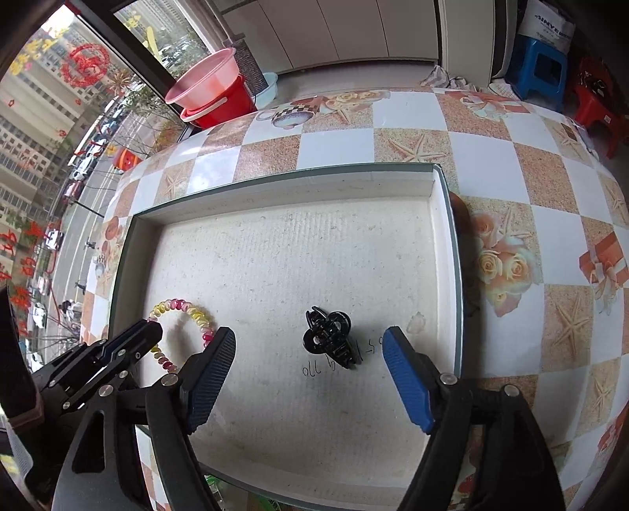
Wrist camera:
- the tray @ [275, 188] depth value (cm): 16.7
- lens-to-point at [245, 367] distance (cm): 15.8
- nearer of the point at [209, 207] and the point at [191, 383]: point at [191, 383]
- the point at [210, 128] to the point at [398, 278] depth separation (cm): 12.6
- the point at [335, 192] or the black clip @ [328, 338] farther away: point at [335, 192]
